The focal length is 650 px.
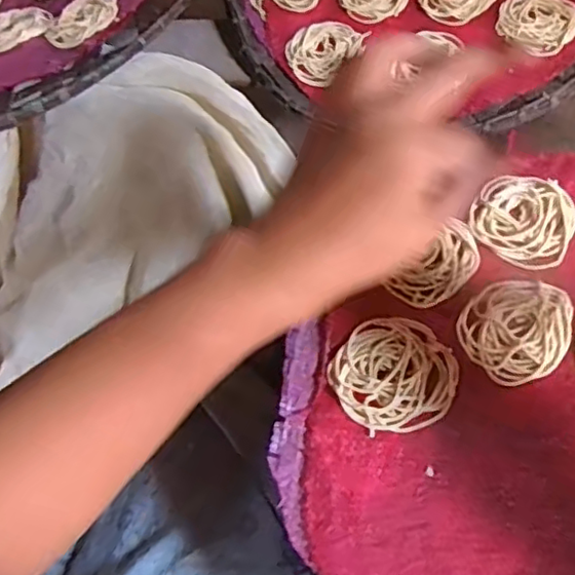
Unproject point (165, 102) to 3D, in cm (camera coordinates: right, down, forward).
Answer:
(-10.0, -15.6, 53.2)

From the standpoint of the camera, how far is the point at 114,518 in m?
0.50

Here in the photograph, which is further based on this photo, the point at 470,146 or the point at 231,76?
the point at 231,76

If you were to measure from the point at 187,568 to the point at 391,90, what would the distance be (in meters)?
0.35

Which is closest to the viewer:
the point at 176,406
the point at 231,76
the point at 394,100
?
the point at 394,100

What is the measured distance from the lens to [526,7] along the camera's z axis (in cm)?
55.6

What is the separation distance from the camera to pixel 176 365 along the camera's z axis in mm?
313

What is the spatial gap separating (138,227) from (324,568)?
0.33 metres

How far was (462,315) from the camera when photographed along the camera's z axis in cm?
40.6

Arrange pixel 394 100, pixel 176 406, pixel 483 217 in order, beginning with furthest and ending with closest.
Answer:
pixel 483 217 > pixel 176 406 > pixel 394 100

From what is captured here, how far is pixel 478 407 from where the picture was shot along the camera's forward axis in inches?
14.84

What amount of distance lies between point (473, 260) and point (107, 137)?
0.30 m

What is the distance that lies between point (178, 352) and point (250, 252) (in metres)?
0.06

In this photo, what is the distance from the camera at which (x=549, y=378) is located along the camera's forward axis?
1.242 feet

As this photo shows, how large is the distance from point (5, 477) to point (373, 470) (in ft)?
0.60

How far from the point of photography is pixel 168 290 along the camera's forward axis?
31.4 cm

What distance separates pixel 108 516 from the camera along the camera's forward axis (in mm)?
503

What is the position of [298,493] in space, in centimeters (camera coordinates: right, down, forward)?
(0.7, 11.1, 37.0)

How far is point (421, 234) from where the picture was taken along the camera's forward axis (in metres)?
0.30

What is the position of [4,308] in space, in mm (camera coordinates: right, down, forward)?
(-282, 17, 677)

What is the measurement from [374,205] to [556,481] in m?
0.18

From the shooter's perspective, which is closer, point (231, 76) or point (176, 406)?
point (176, 406)
